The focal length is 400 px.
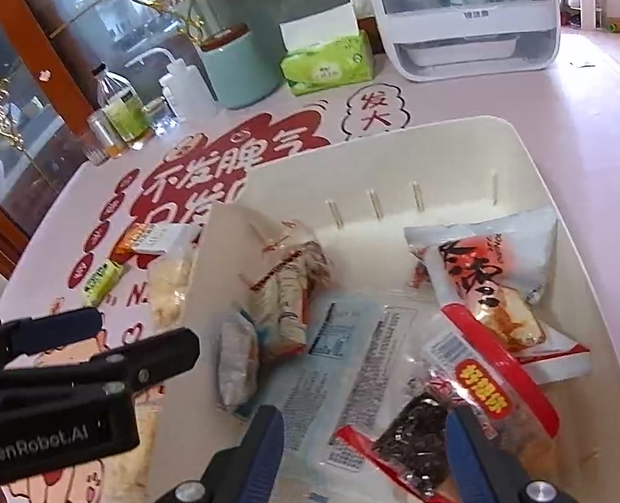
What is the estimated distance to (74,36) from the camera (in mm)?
660

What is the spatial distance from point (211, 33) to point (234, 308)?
61.3 centimetres

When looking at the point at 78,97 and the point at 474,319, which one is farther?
the point at 78,97

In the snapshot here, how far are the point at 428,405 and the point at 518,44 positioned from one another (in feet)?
1.688

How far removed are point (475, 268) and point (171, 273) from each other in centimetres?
28.9

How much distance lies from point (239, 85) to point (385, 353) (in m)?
0.561

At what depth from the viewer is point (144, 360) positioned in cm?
13.7

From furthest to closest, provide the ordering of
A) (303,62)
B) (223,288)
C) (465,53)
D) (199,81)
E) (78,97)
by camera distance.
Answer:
(78,97) → (199,81) → (303,62) → (465,53) → (223,288)

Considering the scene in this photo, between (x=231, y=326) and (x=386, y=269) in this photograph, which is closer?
(x=231, y=326)

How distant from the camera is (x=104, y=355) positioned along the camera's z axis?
12.8 cm

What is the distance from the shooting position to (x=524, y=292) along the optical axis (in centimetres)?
18.5

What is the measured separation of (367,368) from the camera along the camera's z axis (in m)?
0.230

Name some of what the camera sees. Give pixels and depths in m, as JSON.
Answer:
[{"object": "red-topped packet", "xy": [484, 394], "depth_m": 0.157}]

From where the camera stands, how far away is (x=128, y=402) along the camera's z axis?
0.101 meters

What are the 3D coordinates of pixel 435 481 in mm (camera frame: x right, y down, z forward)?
(54, 101, 149)

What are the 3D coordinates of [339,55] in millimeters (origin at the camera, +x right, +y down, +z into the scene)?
(36, -300, 557)

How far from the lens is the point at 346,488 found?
0.625 feet

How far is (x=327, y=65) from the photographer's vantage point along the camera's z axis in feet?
1.861
